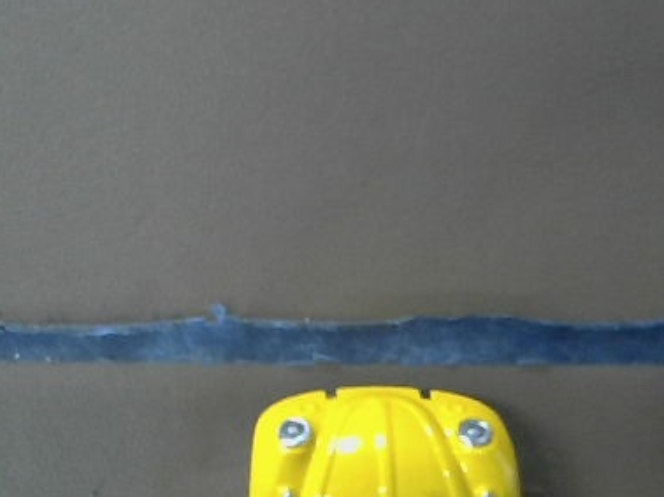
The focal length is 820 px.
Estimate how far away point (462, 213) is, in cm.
15.9
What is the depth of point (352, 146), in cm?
15.9
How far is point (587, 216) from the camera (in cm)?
15.8
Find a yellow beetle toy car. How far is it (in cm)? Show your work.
Position in the image: (382, 483)
Endpoints: (250, 485), (519, 485)
Size in the image = 519 - 250 = 269 px
Actual size ≈ 4.7 cm
Depth = focal length * actual size / size in the image = 820 * 4.7 / 269 = 14.3 cm
